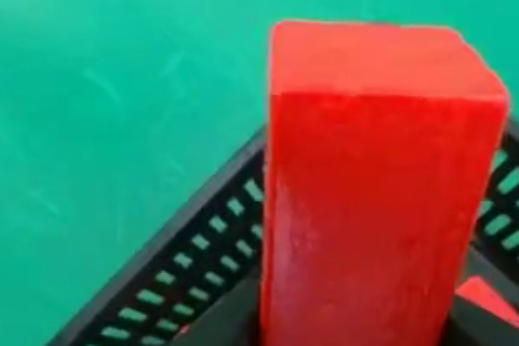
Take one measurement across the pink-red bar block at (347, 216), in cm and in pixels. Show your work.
Physical size ≈ 2.8 cm
Opposite edges: (264, 213), (475, 221)
Size in pixels = √((475 - 264)² + (221 - 213)²) = 211 px
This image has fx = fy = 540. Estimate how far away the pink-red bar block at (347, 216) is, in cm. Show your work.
Distance = focal length · physical size / size in pixels = 540 · 2.8 / 211 = 7.2 cm
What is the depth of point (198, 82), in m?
0.206
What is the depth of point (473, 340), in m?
0.079
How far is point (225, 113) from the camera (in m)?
0.202
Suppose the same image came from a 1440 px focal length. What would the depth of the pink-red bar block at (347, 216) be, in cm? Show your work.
Distance = focal length · physical size / size in pixels = 1440 · 2.8 / 211 = 19.1 cm
